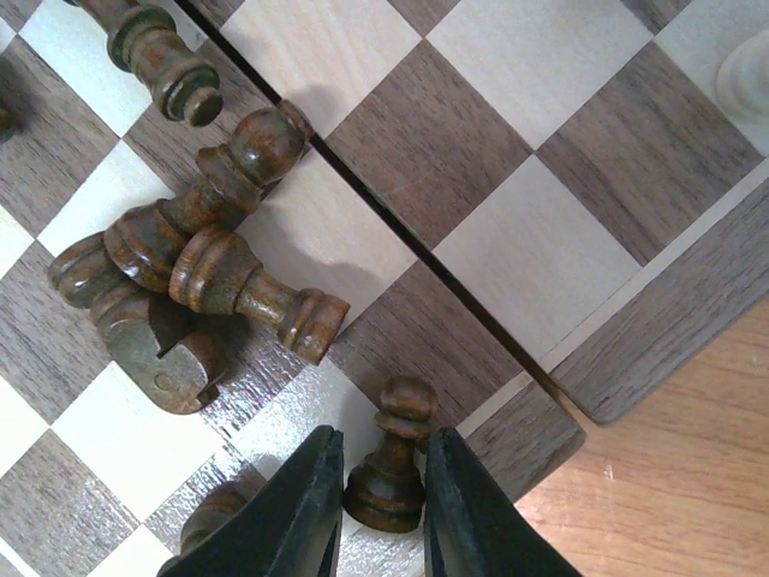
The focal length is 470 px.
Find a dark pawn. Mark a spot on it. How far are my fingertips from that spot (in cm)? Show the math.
Where the fingertips would meet: at (391, 446), depth ≈ 9.6 cm
Dark pawn: at (145, 241), depth ≈ 8.3 cm
Forward = object depth − fingertip depth = 8.3 − 9.6 = -1.3 cm
Right of the fingertips ≈ -4.4 cm
Down from the fingertips ≈ -4.1 cm
Total distance = √(forward² + right² + down²) = √((-1.3)² + (-4.4)² + (-4.1)²) = 6.2 cm
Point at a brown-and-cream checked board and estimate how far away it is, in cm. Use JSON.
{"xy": [550, 143], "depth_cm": 9.0}
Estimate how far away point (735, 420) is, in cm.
11.7
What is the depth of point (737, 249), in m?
0.089
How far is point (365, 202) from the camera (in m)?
0.094
